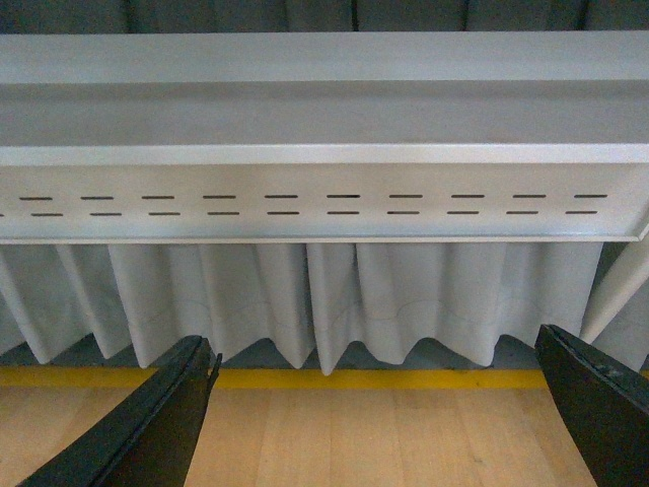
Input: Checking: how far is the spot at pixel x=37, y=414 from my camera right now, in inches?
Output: The depth of the spot at pixel x=37, y=414 is 30.6 inches.
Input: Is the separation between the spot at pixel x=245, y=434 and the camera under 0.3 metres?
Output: no
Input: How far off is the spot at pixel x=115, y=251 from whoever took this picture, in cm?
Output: The spot at pixel x=115, y=251 has a depth from the camera of 65.3 centimetres.
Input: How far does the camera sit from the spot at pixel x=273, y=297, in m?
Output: The distance from the camera to the spot at pixel x=273, y=297 is 0.713 metres.
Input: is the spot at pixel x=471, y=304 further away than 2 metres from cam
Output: no
